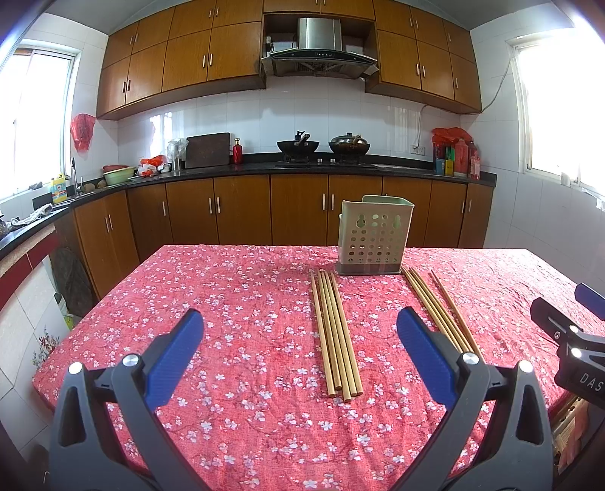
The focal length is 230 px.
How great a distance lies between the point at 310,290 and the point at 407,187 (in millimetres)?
1402

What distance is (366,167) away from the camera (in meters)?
1.52

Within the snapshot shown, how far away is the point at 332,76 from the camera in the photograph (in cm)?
162.5

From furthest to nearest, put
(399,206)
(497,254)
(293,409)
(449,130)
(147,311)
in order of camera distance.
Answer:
(449,130) > (497,254) > (399,206) > (147,311) > (293,409)

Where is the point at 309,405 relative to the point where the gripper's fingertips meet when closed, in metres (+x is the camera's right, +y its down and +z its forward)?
(0.007, 0.120, 0.059)

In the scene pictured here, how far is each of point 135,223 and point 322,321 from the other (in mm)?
1771

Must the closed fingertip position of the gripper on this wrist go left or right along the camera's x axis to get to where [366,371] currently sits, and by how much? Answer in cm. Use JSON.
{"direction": "right", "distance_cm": 7.3}

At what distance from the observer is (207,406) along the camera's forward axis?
17.6 centimetres

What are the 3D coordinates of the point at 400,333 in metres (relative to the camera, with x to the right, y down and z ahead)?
(0.050, 0.044, 0.105)

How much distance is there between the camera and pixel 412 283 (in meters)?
0.39

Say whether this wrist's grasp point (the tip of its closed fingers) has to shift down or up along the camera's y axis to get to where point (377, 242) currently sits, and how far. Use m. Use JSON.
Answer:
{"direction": "up", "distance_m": 0.043}

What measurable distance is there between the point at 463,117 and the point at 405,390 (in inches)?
104.22

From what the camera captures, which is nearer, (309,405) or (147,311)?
(309,405)

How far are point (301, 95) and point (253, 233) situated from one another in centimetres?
126.3

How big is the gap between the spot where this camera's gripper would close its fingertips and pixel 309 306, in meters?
0.22

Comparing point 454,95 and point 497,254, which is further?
point 454,95

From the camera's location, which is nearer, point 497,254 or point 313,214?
point 497,254

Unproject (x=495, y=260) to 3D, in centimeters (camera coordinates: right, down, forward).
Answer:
(54.6, 3.8, 48.8)

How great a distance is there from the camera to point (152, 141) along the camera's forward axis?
5.710 ft

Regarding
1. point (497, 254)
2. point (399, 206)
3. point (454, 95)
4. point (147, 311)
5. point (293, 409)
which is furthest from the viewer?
point (454, 95)

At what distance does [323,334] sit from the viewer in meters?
0.28

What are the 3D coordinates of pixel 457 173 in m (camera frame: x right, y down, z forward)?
(1.397, -0.653, 1.669)

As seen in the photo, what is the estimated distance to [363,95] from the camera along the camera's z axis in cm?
171.0

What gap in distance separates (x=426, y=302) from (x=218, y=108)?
2.11 metres

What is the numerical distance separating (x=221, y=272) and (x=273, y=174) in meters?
1.10

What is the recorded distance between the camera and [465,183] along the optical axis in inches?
58.15

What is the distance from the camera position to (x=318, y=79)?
5.399 feet
